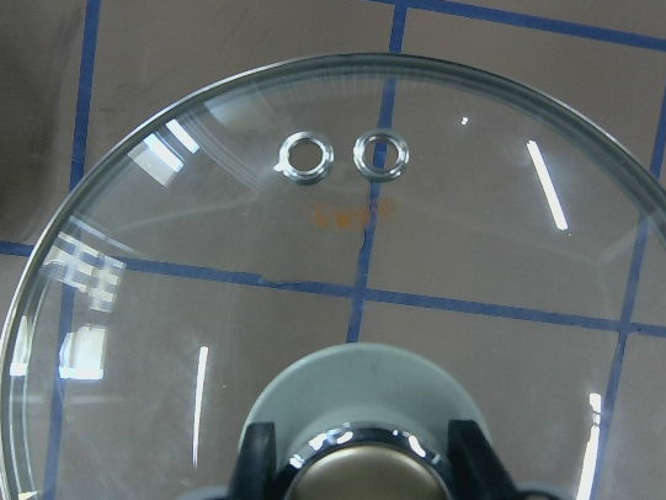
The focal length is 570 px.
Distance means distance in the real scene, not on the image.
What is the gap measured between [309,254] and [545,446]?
243 millimetres

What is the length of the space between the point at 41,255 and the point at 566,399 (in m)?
0.40

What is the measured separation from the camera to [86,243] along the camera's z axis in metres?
0.21

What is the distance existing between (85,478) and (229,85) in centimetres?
16.0

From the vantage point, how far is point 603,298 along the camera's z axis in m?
0.45

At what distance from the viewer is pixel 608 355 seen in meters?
0.45

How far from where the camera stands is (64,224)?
20.5cm

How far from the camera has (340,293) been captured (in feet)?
1.53

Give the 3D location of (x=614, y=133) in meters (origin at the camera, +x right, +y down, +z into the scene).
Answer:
(0.236, -0.098, 0.479)

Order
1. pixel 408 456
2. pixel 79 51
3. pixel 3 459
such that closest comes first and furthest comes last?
1. pixel 408 456
2. pixel 3 459
3. pixel 79 51

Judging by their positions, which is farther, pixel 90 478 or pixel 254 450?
pixel 90 478

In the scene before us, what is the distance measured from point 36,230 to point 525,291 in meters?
0.39

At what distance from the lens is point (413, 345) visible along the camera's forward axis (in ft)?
1.60

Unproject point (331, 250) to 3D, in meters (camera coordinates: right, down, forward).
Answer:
(-0.001, 0.000, 0.460)

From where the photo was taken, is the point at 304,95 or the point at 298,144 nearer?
the point at 304,95

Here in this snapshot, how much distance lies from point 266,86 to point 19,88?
1.048 ft

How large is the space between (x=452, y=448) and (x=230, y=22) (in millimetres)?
385

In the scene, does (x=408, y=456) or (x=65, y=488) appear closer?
(x=408, y=456)

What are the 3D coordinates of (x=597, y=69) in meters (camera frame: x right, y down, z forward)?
(0.218, -0.149, 0.468)

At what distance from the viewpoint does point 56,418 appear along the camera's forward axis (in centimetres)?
21.4

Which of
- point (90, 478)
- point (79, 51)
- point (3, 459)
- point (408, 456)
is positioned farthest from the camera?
point (79, 51)

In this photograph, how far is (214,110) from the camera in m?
0.21

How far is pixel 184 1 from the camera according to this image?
43.4cm
